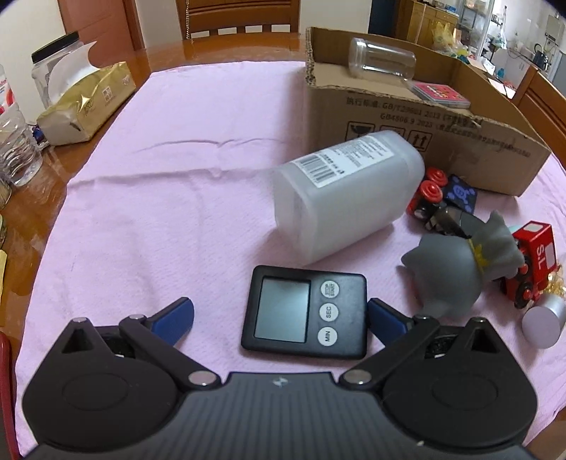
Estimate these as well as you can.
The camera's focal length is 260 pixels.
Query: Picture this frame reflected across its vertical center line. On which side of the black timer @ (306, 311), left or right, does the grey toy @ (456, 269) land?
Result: left
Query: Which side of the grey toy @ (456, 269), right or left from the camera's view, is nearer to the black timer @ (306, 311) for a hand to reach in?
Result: left
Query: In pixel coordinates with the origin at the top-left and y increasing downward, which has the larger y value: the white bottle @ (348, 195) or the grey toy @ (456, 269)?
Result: the grey toy
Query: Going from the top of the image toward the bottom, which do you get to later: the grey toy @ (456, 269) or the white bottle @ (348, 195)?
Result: the grey toy
